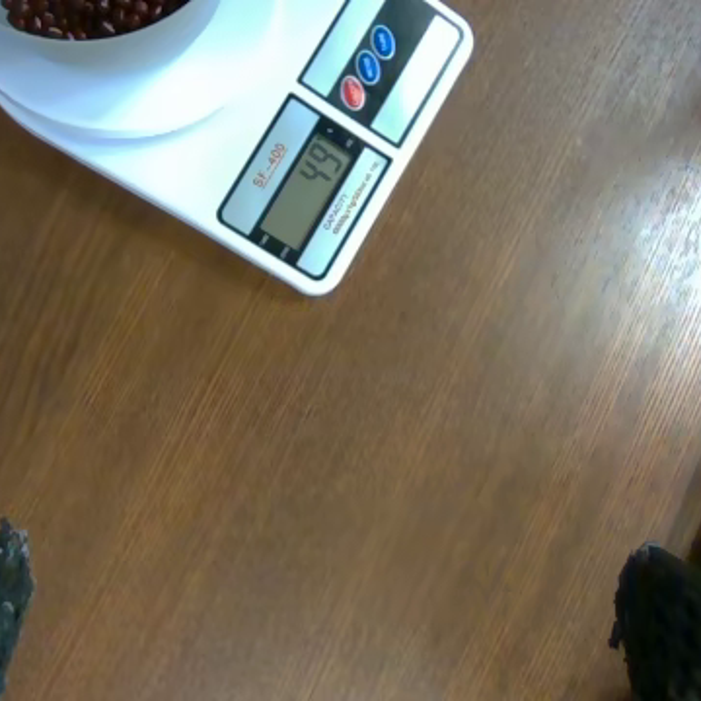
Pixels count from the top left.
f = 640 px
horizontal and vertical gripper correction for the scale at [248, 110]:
Left by 38 millimeters, up by 45 millimeters.
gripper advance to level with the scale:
229 millimeters.
